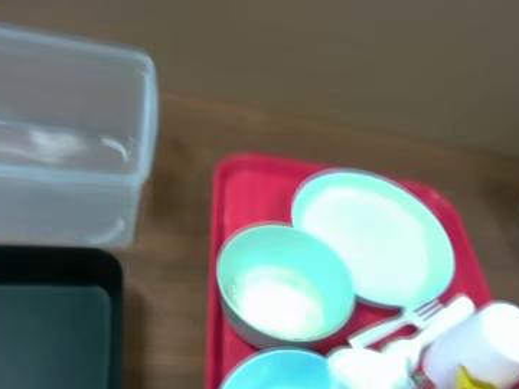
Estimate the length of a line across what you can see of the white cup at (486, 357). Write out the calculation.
True size ≈ 6.3 cm
Edges: (463, 322), (507, 388)
Size in pixels = sqrt((507 - 463)^2 + (388 - 322)^2) = 79 px
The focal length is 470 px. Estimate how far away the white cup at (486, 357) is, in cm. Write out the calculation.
Distance from the camera = focal length * true size / size in pixels = 470 * 6.3 / 79 = 37.5 cm
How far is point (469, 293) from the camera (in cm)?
51.1
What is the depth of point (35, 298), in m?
0.371
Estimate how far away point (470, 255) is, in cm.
53.1
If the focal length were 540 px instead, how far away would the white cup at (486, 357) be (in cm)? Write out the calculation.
Distance from the camera = focal length * true size / size in pixels = 540 * 6.3 / 79 = 43.1 cm
